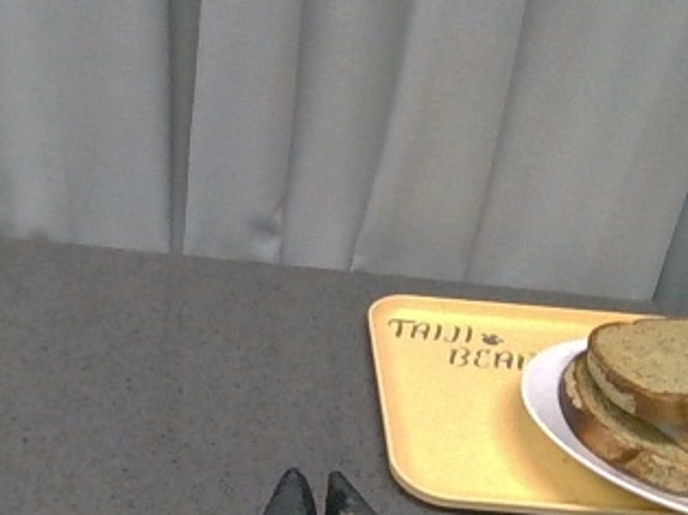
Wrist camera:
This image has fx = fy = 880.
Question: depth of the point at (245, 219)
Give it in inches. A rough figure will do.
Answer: The point at (245, 219) sits about 29in away.

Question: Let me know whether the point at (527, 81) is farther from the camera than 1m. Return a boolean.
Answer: false

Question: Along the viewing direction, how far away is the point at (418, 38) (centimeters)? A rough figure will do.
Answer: Around 65cm.

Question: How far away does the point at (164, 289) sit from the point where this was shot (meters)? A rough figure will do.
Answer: Estimated at 0.69m.

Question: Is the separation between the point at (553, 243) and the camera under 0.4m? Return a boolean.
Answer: false

